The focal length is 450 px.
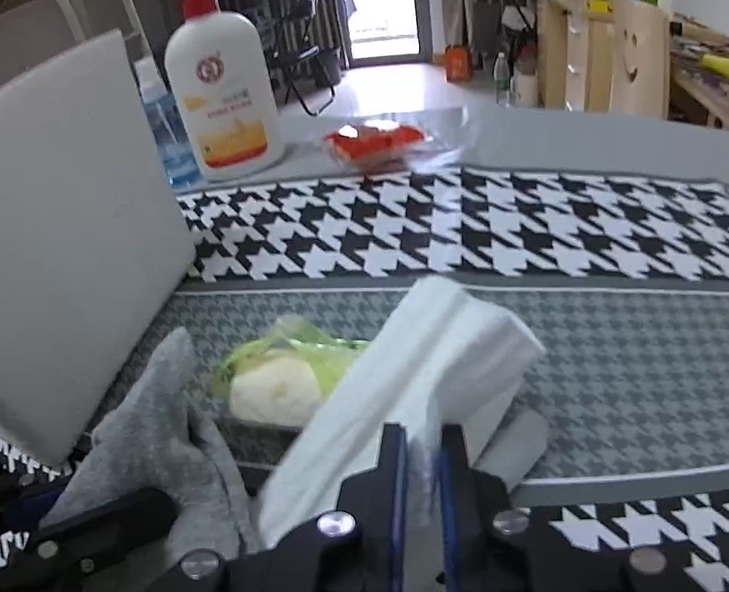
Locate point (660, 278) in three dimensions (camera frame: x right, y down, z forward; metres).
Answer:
(0.159, -0.012, 0.204)

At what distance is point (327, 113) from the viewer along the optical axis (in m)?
2.635

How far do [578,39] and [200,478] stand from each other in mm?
1711

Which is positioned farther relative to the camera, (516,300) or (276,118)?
(276,118)

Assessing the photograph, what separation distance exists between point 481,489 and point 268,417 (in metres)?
0.091

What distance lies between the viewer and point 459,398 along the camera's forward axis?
12.7 centimetres

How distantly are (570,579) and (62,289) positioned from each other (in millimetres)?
223

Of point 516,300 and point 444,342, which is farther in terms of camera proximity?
point 516,300

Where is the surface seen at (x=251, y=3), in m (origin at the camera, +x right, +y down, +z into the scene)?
(-0.990, -2.368, 2.976)

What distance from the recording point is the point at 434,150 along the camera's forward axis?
34.3cm

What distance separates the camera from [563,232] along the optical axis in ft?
0.804

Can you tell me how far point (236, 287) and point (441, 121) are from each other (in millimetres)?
253

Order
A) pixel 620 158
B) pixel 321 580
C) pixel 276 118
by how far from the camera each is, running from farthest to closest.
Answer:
pixel 276 118 → pixel 620 158 → pixel 321 580

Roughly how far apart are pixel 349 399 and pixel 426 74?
336.5 centimetres

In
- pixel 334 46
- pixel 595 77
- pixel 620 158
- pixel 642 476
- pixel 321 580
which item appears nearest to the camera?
pixel 321 580

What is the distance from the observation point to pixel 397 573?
6.7cm

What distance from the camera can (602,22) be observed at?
1091mm

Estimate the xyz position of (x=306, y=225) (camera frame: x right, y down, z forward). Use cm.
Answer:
(-3.9, -4.6, 29.1)

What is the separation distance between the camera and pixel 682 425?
14.3cm

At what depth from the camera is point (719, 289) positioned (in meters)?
0.189

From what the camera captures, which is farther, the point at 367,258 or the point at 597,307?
the point at 367,258

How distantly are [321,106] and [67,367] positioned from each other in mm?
2886

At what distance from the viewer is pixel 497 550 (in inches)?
2.66
